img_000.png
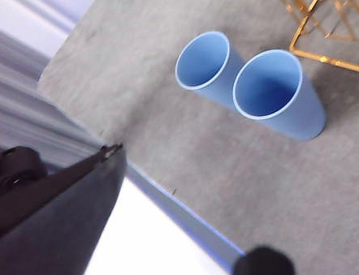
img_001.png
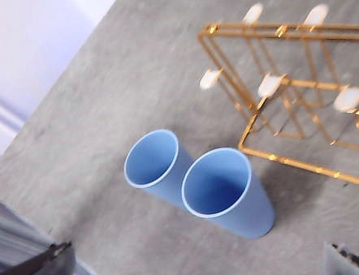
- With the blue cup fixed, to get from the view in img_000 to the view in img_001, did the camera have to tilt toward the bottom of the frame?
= no
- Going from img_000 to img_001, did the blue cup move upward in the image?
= no
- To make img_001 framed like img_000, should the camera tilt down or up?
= down
